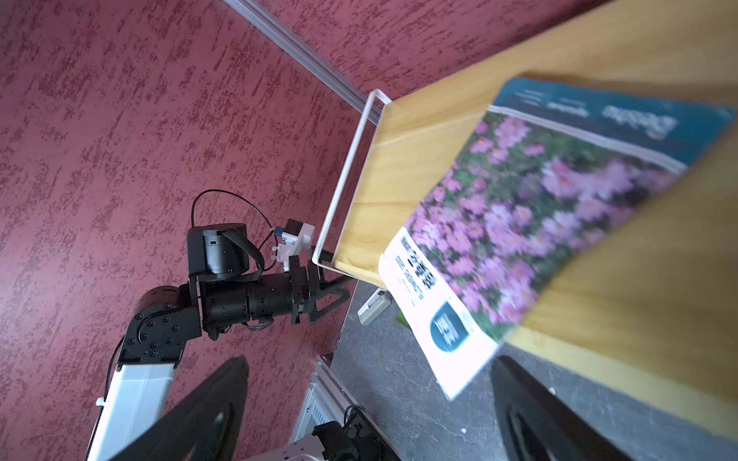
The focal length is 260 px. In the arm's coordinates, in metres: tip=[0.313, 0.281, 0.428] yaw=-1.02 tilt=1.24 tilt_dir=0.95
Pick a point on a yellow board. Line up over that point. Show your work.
Yellow board: pixel (634, 317)
Going straight down, the gripper lands at: (618, 404)
Offset right in the picture ≈ 0.072 m
Offset up in the picture ≈ 0.019 m
Picture right, in the arm's axes = (cos(yaw), sin(yaw)) = (cos(-1.02), sin(-1.02)) = (0.523, -0.852)
Picture up, in the arm's axes = (-sin(yaw), cos(yaw)) = (0.852, 0.523)
Move = offset right * picture right + offset up * picture up = 0.072 * (0.523, -0.852) + 0.019 * (0.852, 0.523) = (0.054, -0.051) m
Target = tip + move = (0.313, 0.281) + (0.054, -0.051) = (0.367, 0.230) m
Distance to move = sqrt(0.054^2 + (-0.051)^2) = 0.074 m
Lined up already (within 0.02 m)? 0.074 >= 0.02, so no
